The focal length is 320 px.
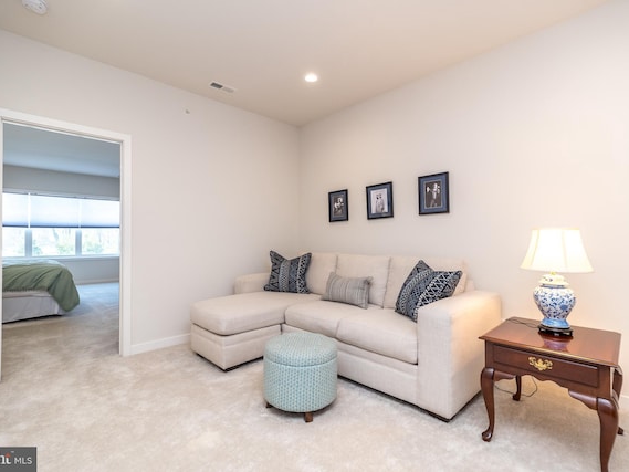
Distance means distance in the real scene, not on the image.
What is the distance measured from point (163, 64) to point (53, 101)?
0.95m

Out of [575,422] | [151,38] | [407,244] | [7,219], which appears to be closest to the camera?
[575,422]

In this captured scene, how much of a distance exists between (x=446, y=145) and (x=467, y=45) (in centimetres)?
80

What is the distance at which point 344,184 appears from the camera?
392 centimetres

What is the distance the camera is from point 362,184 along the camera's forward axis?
3.72m

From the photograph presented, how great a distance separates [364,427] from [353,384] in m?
0.59

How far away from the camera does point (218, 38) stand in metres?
2.52

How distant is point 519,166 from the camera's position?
254 centimetres

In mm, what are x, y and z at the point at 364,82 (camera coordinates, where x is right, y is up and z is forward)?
(505, 1560, 3221)

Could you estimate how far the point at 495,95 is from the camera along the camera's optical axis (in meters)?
2.66

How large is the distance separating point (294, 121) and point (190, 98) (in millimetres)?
1377

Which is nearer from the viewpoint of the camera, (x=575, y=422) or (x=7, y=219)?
(x=575, y=422)

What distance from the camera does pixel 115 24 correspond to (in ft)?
7.80

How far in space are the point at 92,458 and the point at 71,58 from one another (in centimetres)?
307

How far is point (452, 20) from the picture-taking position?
230cm

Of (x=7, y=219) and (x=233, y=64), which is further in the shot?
(x=7, y=219)

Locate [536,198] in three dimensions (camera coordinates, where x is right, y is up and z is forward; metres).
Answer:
(1.71, 0.29, 2.45)

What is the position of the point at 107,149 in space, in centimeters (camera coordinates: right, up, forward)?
(-343, 143, 526)

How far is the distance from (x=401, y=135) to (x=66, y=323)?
484 cm

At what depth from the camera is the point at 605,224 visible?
216 cm

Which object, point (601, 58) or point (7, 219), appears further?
point (7, 219)

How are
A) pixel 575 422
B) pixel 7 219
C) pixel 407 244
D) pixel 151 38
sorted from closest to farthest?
pixel 575 422
pixel 151 38
pixel 407 244
pixel 7 219

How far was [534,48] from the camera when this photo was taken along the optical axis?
8.02 ft
